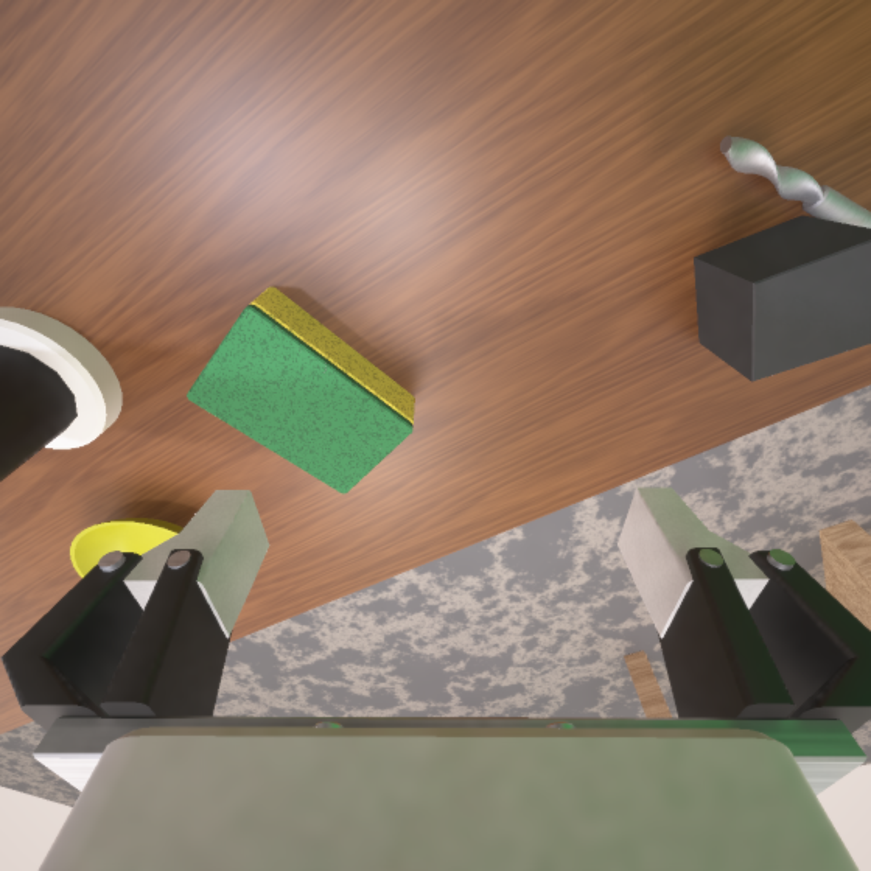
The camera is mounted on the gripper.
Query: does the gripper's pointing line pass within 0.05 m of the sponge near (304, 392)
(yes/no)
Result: no
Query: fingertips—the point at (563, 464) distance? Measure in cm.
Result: The gap is 22 cm.
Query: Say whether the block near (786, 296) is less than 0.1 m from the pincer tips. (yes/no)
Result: no
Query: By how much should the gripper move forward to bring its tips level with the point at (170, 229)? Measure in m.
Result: 0.16 m ahead.
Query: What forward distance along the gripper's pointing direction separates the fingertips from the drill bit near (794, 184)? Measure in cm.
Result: 15 cm in the pointing direction.
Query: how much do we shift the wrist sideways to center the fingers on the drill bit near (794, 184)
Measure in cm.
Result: Estimate: 17 cm to the right.
